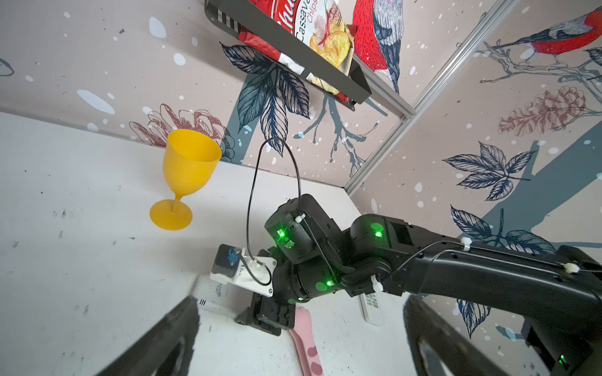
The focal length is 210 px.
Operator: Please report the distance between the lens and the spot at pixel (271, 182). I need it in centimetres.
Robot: 71.0 centimeters.
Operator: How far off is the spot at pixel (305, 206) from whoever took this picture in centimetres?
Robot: 25.8 centimeters.
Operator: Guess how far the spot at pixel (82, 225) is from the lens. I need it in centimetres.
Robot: 33.1 centimeters.
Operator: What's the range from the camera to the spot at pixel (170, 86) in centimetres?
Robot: 50.3 centimeters.
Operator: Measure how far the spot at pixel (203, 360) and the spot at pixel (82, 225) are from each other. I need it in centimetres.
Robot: 27.0 centimeters.
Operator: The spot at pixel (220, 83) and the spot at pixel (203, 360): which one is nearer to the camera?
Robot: The spot at pixel (203, 360).
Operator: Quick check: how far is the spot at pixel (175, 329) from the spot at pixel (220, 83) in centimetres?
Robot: 57.5 centimeters.
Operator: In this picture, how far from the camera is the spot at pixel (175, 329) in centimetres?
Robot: 7.7 centimeters.
